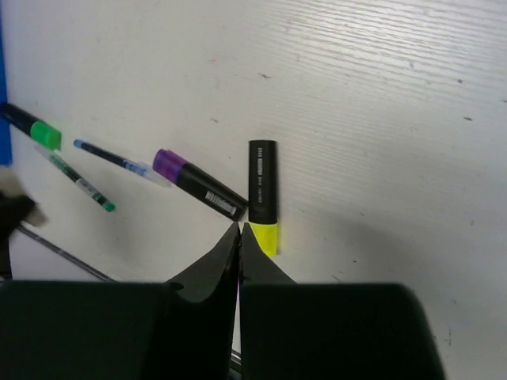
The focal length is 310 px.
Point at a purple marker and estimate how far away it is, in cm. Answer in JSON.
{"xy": [169, 165], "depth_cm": 30.5}
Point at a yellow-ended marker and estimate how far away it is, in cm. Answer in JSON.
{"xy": [263, 166], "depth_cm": 26.6}
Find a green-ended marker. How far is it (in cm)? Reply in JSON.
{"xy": [53, 157], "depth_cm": 39.7}
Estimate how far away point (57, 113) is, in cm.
37.8
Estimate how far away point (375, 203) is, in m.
0.246
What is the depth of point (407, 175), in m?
0.230
